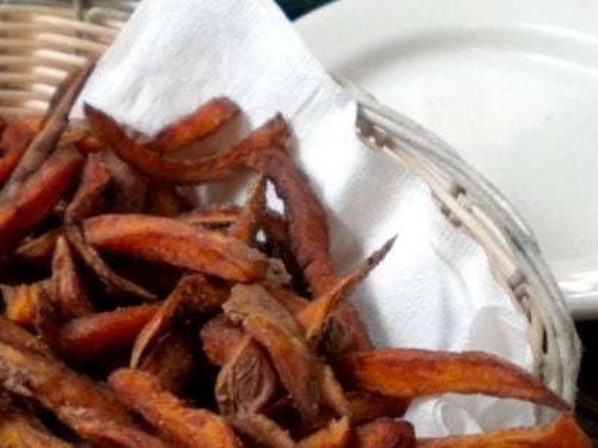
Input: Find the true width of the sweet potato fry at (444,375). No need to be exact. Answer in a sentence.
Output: I'd estimate 10 millimeters.
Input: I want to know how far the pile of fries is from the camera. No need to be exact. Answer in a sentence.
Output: It's roughly 438 millimeters from the lens.
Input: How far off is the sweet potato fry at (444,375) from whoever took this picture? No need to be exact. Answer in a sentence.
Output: That's 408 millimeters.
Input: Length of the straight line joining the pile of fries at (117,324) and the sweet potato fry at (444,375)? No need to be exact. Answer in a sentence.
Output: The distance is about 86 millimeters.
